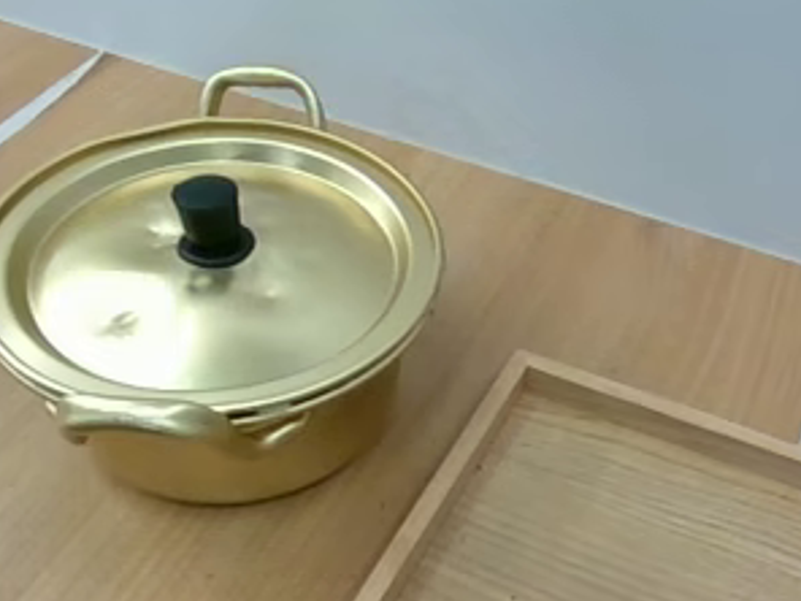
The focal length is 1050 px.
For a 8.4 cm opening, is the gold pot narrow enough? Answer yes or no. no
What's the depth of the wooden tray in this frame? 38.9 cm
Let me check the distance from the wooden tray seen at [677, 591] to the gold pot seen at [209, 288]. 20.2 cm
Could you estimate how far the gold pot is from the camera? 37.5 cm
